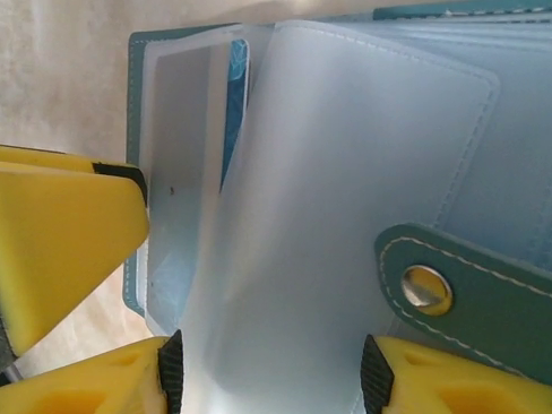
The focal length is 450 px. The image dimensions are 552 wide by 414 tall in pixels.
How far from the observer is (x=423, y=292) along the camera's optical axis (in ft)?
0.27

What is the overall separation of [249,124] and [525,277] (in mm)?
66

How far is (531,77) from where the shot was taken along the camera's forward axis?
70 millimetres

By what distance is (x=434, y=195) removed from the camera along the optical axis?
0.08 m

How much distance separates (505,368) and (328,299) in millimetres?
36

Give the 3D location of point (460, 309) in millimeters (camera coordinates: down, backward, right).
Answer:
(18, -77, 32)

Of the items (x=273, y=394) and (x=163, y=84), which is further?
(x=163, y=84)

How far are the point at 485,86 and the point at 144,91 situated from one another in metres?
0.11

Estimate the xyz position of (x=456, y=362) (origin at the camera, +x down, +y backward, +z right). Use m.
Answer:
(0.027, -0.078, 0.031)

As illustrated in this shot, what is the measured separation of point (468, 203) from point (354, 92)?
3.0 centimetres

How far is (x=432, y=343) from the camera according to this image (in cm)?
8.4

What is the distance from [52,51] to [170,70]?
0.402ft

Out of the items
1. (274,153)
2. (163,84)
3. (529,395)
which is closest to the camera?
(529,395)

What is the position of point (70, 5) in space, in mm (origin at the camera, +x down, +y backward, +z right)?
(-94, -202, -96)

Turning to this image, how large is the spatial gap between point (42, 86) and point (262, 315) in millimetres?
200

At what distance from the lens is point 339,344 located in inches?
3.88

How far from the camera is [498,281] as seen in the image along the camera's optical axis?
0.07 metres

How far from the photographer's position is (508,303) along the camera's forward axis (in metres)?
0.07

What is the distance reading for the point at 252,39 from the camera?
10.8 cm

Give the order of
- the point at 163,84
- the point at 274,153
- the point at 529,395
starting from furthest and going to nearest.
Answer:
the point at 163,84
the point at 274,153
the point at 529,395

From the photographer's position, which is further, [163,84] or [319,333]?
[163,84]

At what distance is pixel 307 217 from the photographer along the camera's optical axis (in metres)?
0.10
